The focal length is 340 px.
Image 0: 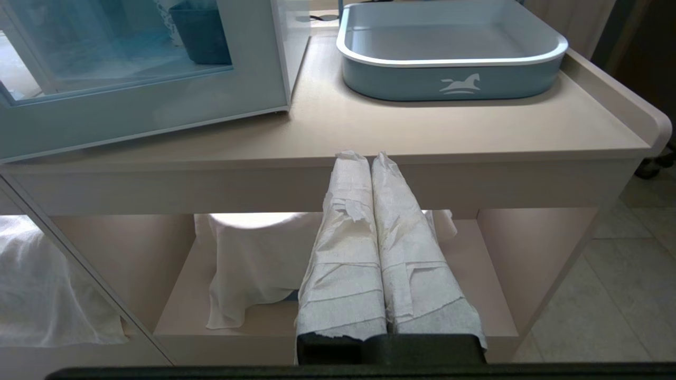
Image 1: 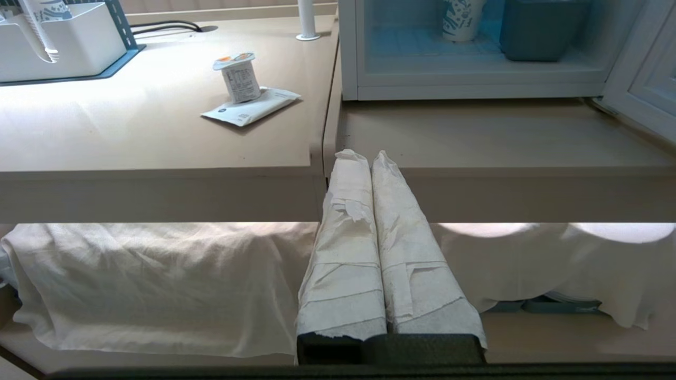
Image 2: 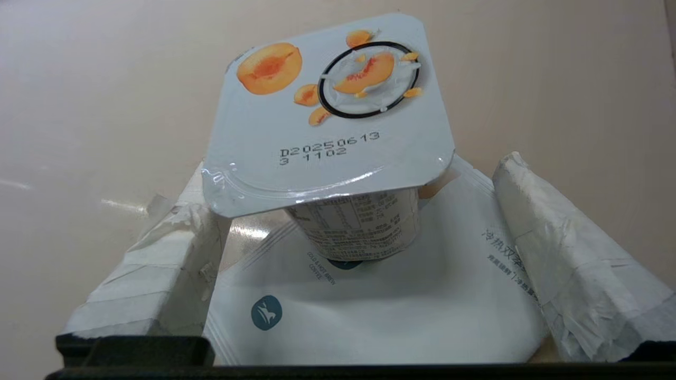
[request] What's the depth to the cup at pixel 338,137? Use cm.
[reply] 9.6 cm
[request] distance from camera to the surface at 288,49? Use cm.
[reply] 12.1 cm
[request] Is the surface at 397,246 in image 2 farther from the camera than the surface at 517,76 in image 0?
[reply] No
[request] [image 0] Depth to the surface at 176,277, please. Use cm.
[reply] 87.6 cm
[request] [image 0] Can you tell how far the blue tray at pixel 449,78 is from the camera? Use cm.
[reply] 47.9 cm
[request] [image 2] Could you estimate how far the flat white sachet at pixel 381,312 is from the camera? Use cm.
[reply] 12.7 cm
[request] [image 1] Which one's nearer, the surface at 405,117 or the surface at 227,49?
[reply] The surface at 405,117
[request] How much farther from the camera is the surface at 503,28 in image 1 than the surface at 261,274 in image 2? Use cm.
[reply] 33.2 cm
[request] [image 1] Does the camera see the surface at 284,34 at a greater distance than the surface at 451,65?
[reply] Yes
